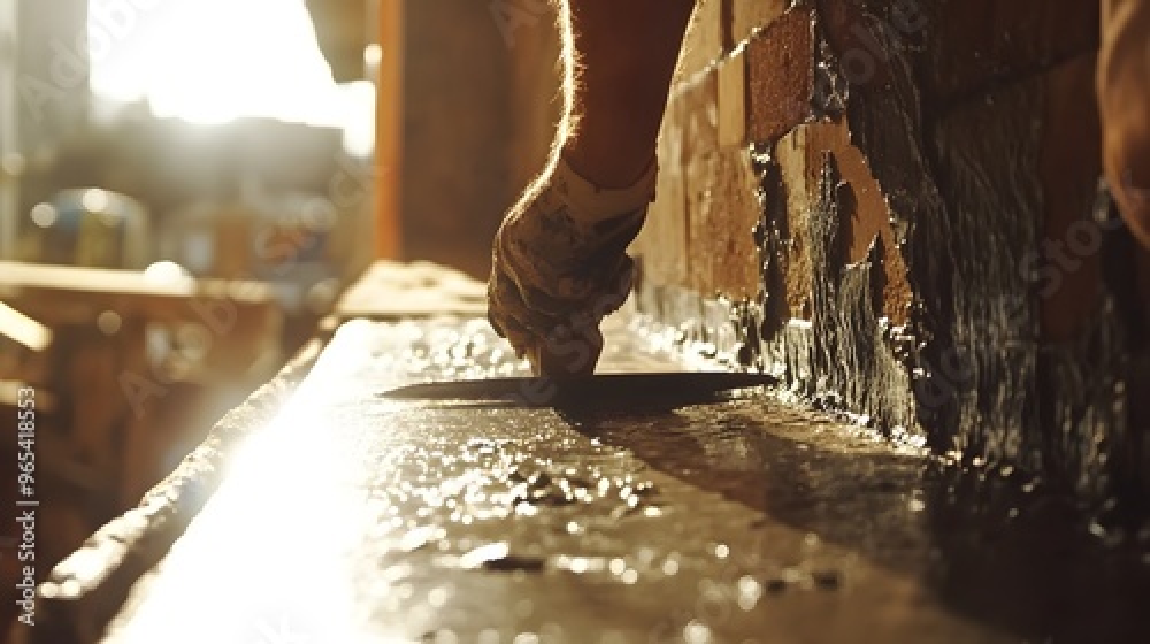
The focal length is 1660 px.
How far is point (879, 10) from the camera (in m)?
0.946
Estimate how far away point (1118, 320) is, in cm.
77.2
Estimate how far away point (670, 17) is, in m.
1.004
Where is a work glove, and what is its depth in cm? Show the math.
Location: (564, 267)
Edges: (532, 369), (592, 185)
Span in pixels = sqrt((592 - 532)**2 + (369 - 185)**2) = 194 px
Actual span ~ 12.3 cm
Distance from the camera = focal length * actual span / span in pixels = 1660 * 12.3 / 194 = 105.2 cm
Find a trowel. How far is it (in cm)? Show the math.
Location: (592, 387)
Edges: (385, 396), (776, 382)
Span in pixels = sqrt((776 - 385)**2 + (396 - 382)**2) = 391 px
Actual span ~ 26.3 cm
Distance from the camera = focal length * actual span / span in pixels = 1660 * 26.3 / 391 = 111.7 cm
